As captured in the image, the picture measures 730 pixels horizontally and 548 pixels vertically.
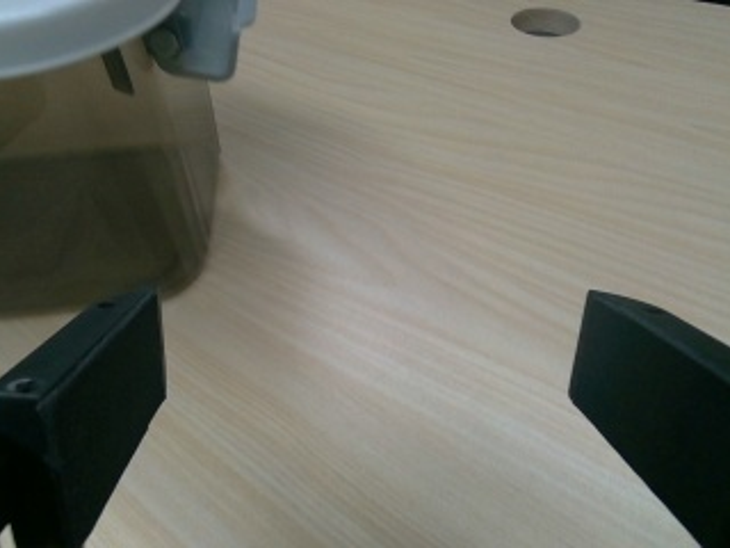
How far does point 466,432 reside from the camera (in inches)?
7.16

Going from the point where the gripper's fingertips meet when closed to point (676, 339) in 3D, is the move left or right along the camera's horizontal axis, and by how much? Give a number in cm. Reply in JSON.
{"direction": "right", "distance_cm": 4.9}

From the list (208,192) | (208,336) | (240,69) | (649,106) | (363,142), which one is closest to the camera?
(208,336)

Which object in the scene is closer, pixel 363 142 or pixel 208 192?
pixel 208 192

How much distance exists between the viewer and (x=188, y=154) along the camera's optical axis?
0.191m

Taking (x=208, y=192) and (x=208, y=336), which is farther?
(x=208, y=192)

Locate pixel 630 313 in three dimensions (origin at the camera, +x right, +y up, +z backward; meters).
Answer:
(0.045, -0.007, -0.088)

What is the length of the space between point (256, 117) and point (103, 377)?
10.42 inches

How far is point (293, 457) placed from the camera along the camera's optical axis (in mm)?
174

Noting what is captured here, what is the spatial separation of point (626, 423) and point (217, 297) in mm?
171

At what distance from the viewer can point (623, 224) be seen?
0.816 ft

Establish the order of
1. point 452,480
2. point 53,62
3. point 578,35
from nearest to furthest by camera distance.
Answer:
1. point 53,62
2. point 452,480
3. point 578,35

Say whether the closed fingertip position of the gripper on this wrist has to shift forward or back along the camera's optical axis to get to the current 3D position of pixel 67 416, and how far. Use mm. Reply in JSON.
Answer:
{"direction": "back", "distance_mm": 52}

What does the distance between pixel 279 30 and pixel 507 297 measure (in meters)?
0.287

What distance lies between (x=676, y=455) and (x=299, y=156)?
0.240 m

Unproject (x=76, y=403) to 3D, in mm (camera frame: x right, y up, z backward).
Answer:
(-39, -17, -63)

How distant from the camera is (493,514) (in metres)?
0.165

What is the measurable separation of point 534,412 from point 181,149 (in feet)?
0.535

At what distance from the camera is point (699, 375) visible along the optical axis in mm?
75

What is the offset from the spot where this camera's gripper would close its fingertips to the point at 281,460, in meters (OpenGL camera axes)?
(-0.028, -0.058, -0.061)

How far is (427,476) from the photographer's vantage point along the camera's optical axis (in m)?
0.172

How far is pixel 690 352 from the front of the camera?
0.077 metres

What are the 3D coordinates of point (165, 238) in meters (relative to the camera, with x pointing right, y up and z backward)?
(-0.083, 0.015, -0.197)

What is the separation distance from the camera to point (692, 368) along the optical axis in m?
0.076

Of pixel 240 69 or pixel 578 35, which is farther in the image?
pixel 578 35

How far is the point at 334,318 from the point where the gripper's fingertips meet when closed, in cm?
10.1

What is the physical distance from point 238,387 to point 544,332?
0.412ft
